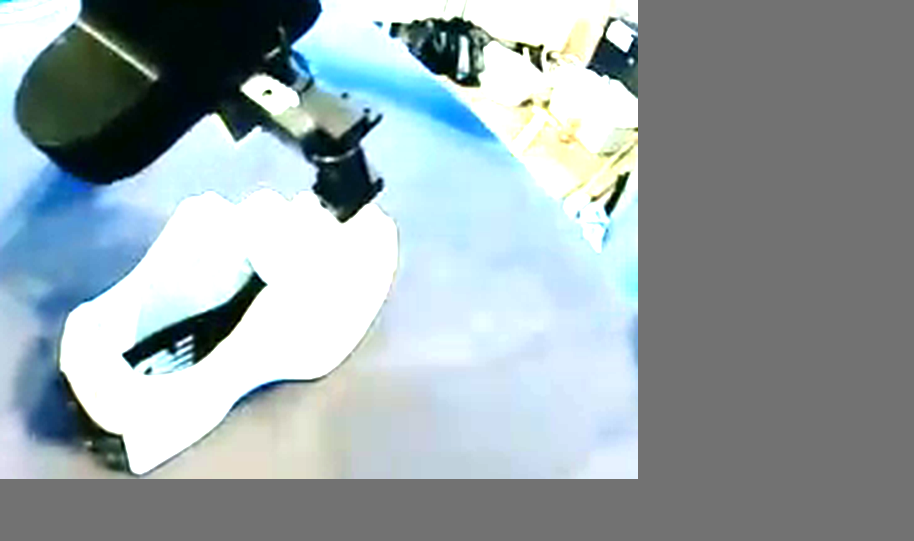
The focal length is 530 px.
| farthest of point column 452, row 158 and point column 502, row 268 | Point column 452, row 158. |
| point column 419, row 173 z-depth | 58.8 centimetres. |
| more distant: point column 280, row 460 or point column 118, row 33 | Point column 280, row 460. |
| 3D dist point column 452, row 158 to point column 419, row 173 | 6.2 centimetres. |
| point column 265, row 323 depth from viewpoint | 31.5 centimetres. |
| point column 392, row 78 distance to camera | 73.3 centimetres. |
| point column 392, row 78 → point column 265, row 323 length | 52.4 centimetres. |
